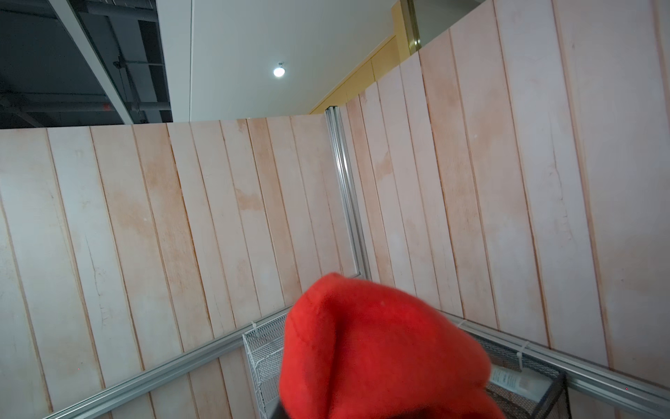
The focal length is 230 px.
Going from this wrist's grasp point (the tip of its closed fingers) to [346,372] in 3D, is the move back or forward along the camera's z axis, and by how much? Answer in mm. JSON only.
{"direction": "back", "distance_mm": 27}

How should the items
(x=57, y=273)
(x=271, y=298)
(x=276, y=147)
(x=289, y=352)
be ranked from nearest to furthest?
(x=289, y=352) → (x=57, y=273) → (x=271, y=298) → (x=276, y=147)

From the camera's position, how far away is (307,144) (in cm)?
73.2

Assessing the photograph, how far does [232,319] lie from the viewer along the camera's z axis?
23.31 inches

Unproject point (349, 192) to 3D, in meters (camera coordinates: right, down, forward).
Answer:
(0.095, -0.038, 0.765)

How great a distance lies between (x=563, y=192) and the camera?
35.7cm

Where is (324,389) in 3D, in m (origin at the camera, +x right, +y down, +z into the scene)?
(0.001, 0.049, 0.066)

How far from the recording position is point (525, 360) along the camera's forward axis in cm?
38.6

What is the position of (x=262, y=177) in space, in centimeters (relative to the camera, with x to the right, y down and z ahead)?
(-16.0, -7.4, 65.7)

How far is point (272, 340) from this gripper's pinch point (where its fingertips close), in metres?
0.586

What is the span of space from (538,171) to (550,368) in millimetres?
288

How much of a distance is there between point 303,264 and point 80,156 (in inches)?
22.00

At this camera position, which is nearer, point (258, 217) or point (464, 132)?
point (464, 132)

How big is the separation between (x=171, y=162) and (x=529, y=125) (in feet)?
2.351

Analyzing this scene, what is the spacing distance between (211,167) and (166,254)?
0.219 meters

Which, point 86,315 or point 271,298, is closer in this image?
point 86,315

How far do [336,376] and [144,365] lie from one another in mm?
638

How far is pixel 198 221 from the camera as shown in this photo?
57.5 cm

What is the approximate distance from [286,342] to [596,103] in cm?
48.4

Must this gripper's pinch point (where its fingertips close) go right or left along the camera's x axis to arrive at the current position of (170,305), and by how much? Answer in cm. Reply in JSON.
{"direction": "left", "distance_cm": 33.9}

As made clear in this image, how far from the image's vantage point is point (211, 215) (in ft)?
1.933

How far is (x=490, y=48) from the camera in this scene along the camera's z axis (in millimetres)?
402

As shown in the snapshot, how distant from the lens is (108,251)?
49.2 centimetres

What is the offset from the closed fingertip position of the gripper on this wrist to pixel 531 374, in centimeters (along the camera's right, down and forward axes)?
(33.3, 19.7, 27.1)

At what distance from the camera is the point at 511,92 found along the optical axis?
38.8 centimetres

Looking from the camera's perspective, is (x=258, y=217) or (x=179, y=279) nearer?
(x=179, y=279)

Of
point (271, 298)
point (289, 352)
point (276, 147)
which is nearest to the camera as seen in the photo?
point (289, 352)
